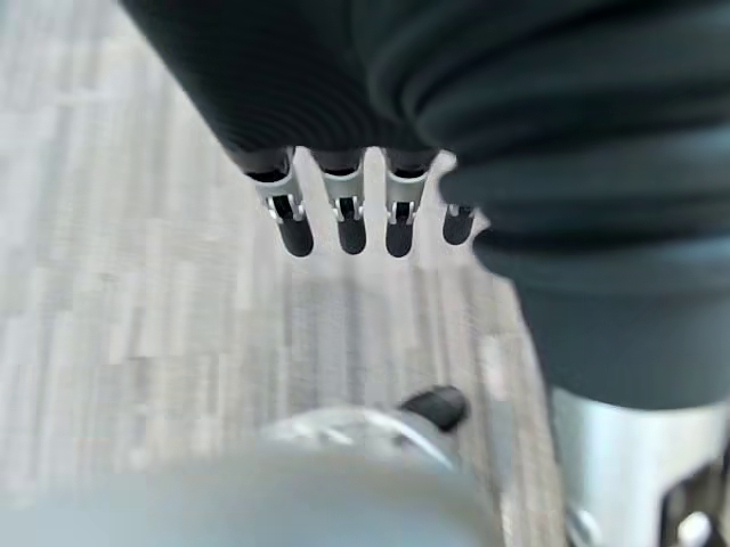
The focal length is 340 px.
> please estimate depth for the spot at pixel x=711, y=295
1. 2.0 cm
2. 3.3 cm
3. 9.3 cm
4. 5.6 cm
4
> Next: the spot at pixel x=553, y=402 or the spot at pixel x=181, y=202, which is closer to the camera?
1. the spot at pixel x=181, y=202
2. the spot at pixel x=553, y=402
2
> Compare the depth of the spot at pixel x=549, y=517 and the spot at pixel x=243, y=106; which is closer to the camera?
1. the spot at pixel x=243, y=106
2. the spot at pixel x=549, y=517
1
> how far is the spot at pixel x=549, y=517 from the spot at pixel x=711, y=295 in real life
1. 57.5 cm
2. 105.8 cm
1
